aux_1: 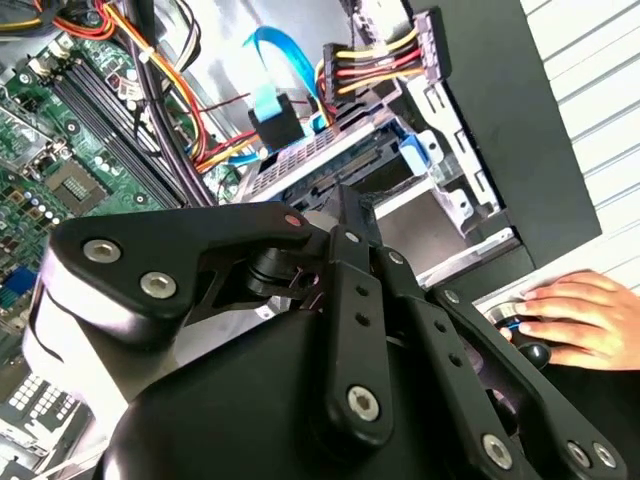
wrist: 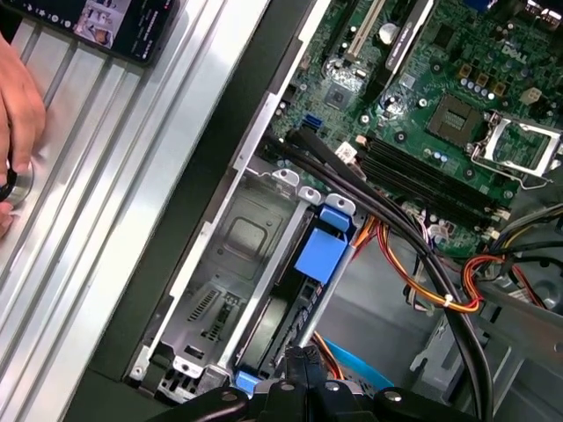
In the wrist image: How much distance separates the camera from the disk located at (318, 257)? 19.6 centimetres
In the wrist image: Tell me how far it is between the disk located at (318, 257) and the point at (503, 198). 24.1 centimetres
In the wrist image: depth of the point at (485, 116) 33.0 centimetres
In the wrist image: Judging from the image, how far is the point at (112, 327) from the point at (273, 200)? 20.0 centimetres
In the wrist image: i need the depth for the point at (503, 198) 33.4 centimetres
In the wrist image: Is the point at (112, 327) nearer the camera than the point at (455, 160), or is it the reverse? the point at (112, 327)
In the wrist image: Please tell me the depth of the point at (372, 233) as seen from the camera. 28.1 centimetres
